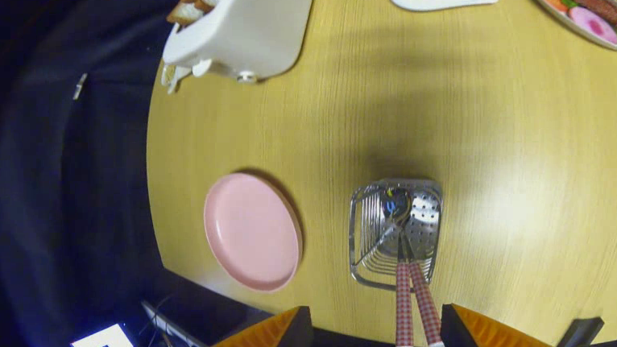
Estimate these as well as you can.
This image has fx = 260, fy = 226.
the depth at the round wooden table at [540, 176]? (in cm)

20.0 cm.

How far is the pink plate at [252, 231] to the round wooden table at [540, 176]? (in cm)

41.7 cm.

Is the pink plate at [252, 231] nearer the camera than the point at [524, 154] is?

Nope.

